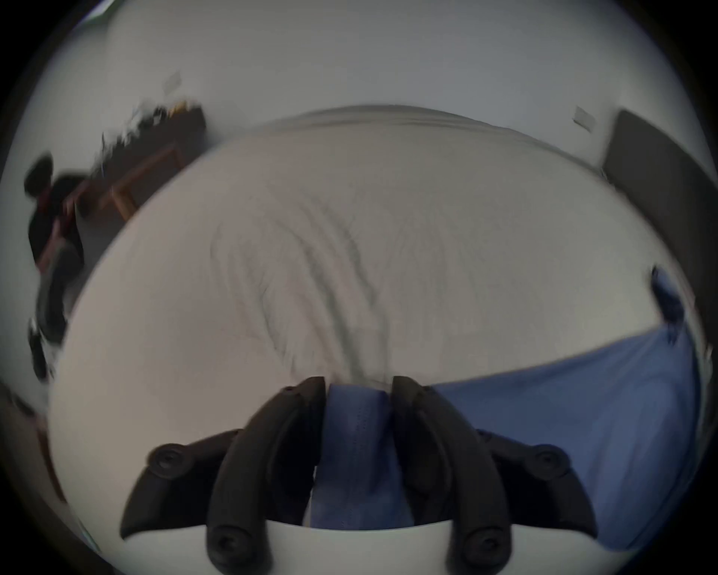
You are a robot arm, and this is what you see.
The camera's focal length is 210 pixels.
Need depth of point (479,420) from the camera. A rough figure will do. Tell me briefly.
Point (479,420) has a depth from the camera of 9 cm.
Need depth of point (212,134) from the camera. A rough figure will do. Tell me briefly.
Point (212,134) has a depth from the camera of 80 cm.
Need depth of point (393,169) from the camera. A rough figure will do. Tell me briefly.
Point (393,169) has a depth from the camera of 27 cm.
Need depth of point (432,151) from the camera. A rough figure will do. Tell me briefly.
Point (432,151) has a depth from the camera of 33 cm.
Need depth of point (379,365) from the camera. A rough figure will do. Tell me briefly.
Point (379,365) has a depth from the camera of 12 cm.
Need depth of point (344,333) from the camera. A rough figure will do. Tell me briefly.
Point (344,333) has a depth from the camera of 13 cm.
